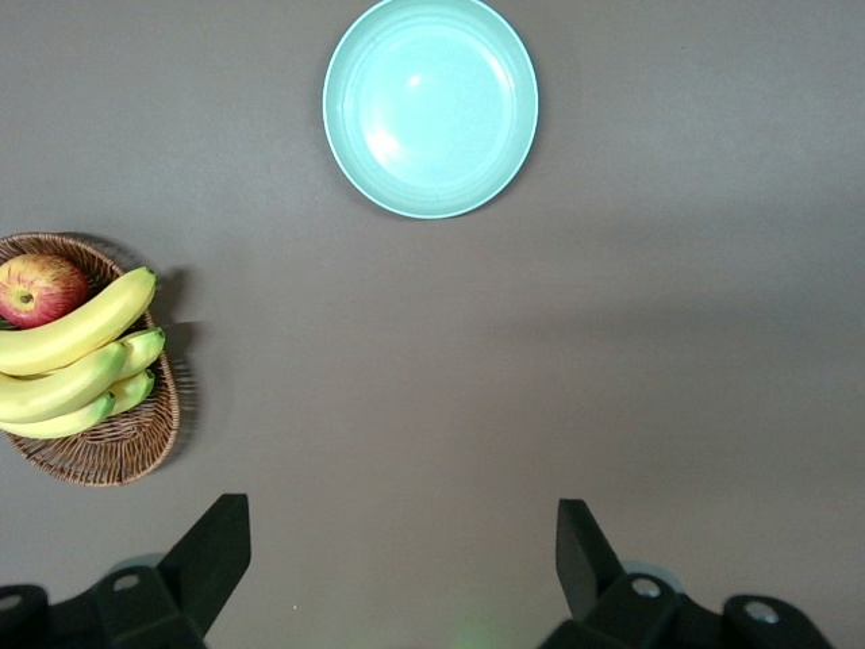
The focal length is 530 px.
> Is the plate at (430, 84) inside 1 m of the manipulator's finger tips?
Yes
